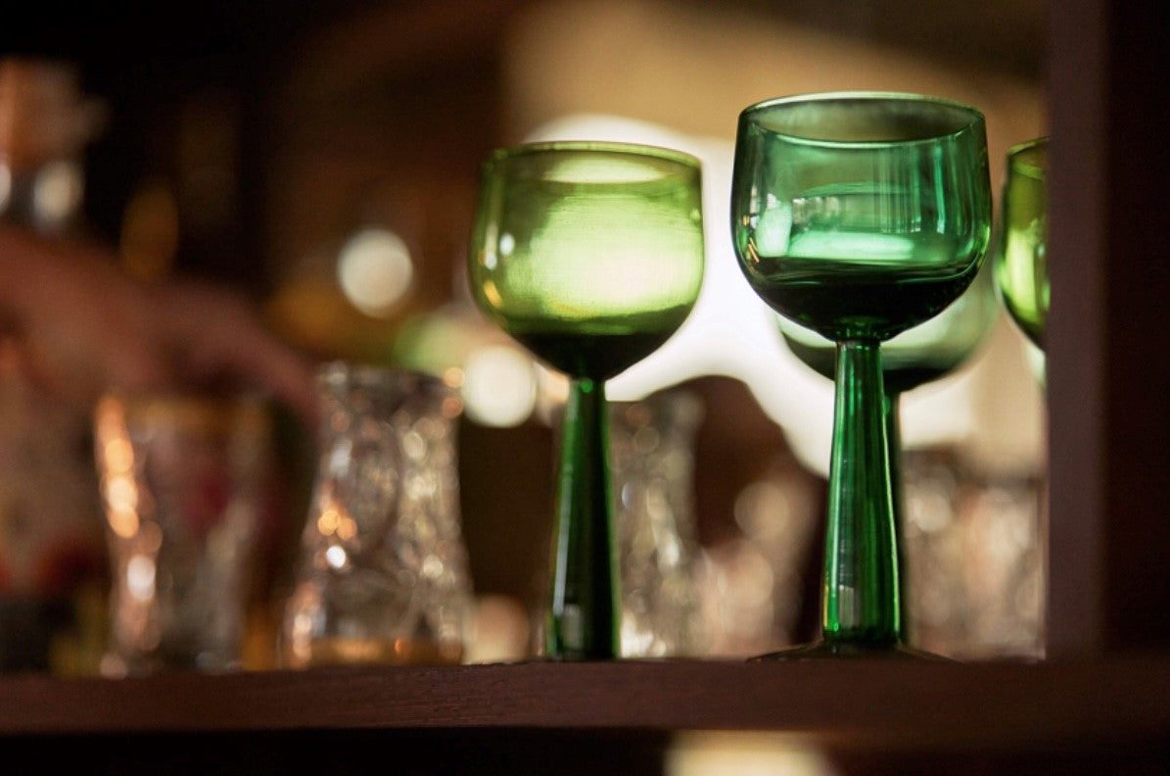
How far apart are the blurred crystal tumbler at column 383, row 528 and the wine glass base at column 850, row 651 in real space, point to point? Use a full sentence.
The Euclidean distance from the blurred crystal tumbler at column 383, row 528 to the wine glass base at column 850, row 651 measures 25.4 centimeters.
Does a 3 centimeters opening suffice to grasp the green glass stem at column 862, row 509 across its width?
Yes
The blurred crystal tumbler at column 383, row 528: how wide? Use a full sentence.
The true width of the blurred crystal tumbler at column 383, row 528 is 5.2 centimeters.
